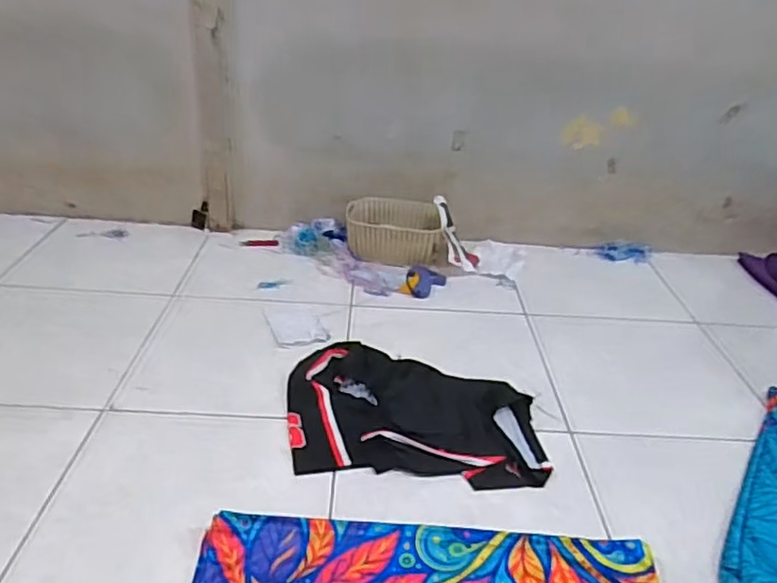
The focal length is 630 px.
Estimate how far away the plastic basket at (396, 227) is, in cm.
164.3
